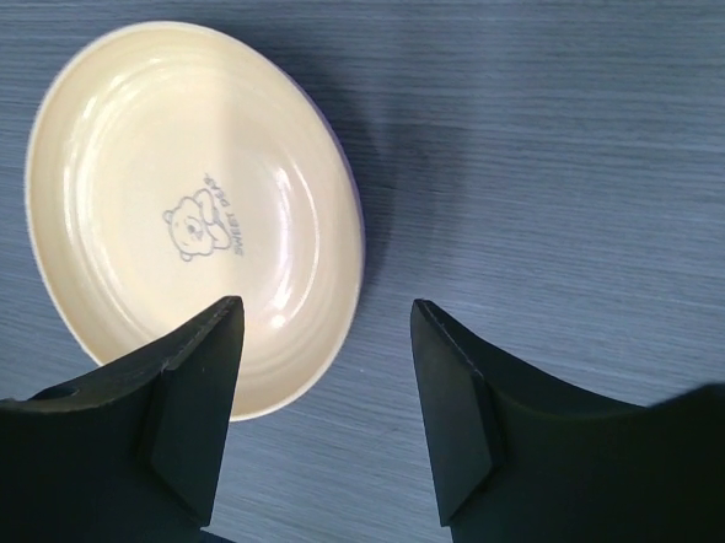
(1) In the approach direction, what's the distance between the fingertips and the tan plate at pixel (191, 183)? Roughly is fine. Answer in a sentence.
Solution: Moving straight along its axis, the tool tip reaches the level of the tan plate at pixel (191, 183) after 10 cm.
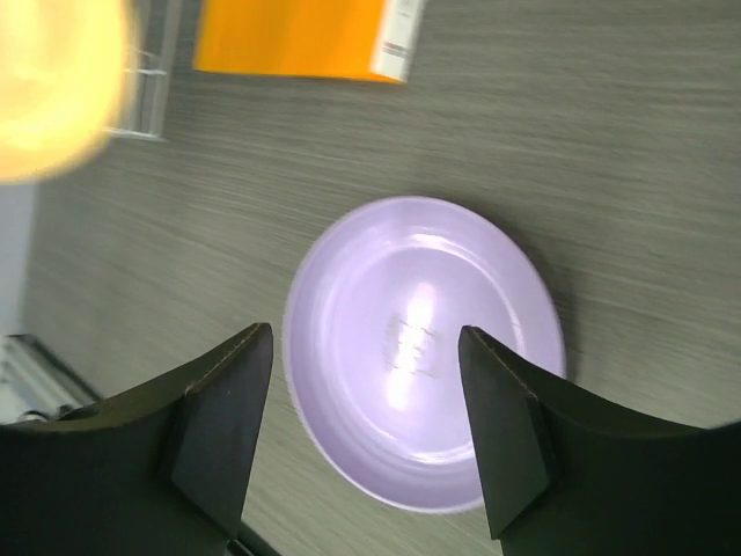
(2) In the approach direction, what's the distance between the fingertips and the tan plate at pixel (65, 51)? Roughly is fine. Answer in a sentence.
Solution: Moving straight along its axis, the tool tip reaches the level of the tan plate at pixel (65, 51) after 15 cm.
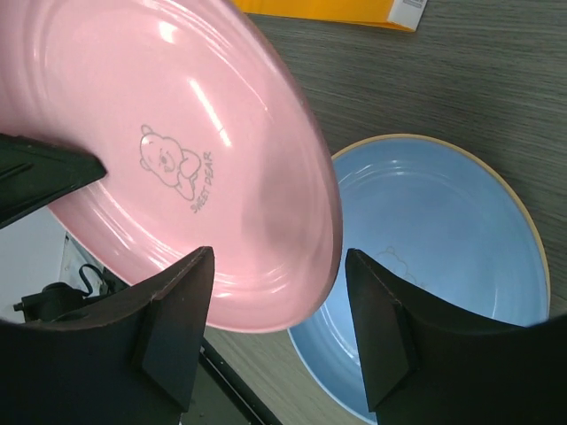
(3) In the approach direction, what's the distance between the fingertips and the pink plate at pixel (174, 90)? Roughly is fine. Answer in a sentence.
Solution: Moving straight along its axis, the tool tip reaches the level of the pink plate at pixel (174, 90) after 5 cm.
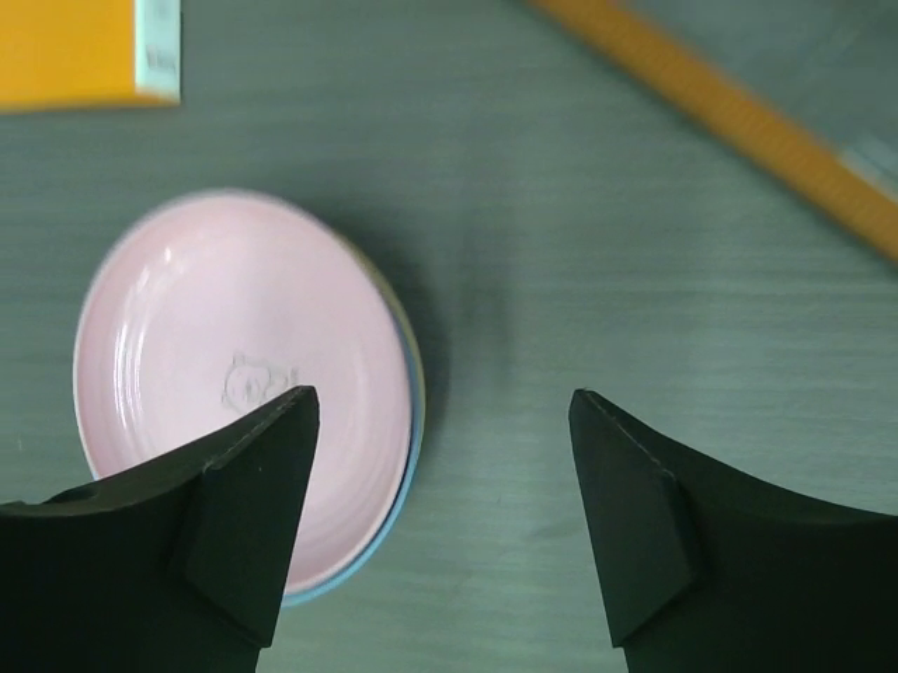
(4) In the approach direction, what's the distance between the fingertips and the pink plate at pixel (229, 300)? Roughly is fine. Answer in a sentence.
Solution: Moving straight along its axis, the tool tip reaches the level of the pink plate at pixel (229, 300) after 13 cm.
